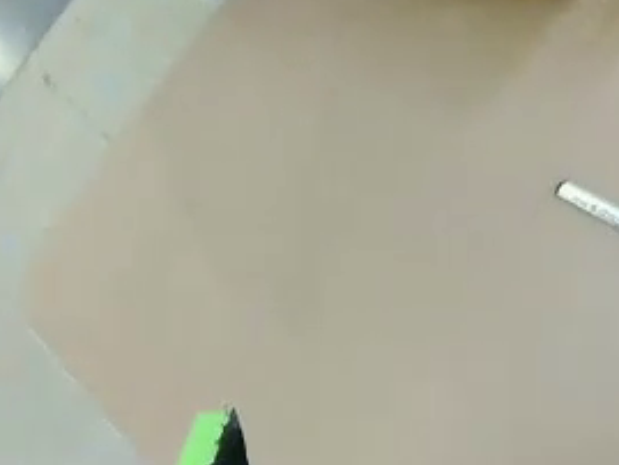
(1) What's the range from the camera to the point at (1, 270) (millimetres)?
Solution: 1865
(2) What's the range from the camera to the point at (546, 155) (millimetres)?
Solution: 570
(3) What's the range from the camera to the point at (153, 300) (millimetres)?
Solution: 668
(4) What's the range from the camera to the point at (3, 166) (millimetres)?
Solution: 1919
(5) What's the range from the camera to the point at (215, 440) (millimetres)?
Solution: 132
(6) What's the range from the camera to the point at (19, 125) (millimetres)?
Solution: 1928
